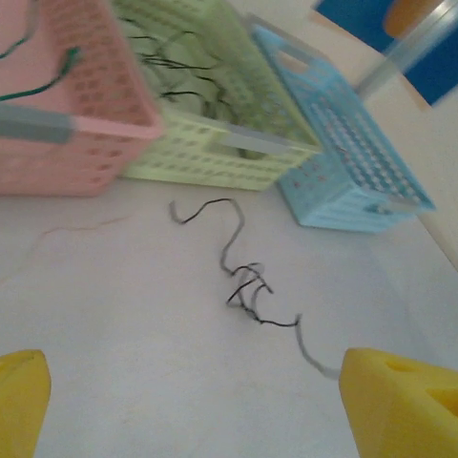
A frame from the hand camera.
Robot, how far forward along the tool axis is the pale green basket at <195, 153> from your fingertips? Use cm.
23.8 cm from the fingertips.
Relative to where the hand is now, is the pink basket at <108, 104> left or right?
Confirmed: left.
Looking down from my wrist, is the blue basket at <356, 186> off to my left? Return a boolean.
False
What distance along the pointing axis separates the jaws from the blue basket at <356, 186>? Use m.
Close to 0.290 m.
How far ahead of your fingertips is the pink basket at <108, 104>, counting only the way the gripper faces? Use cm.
Estimated 23.0 cm.
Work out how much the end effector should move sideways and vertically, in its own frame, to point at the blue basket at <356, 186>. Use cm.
Move the gripper 16.6 cm to the right and 5.3 cm down.
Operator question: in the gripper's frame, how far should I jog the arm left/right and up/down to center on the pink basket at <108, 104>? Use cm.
The alignment correction needed for the pink basket at <108, 104> in the gripper's frame is 6.5 cm to the left and 3.3 cm up.
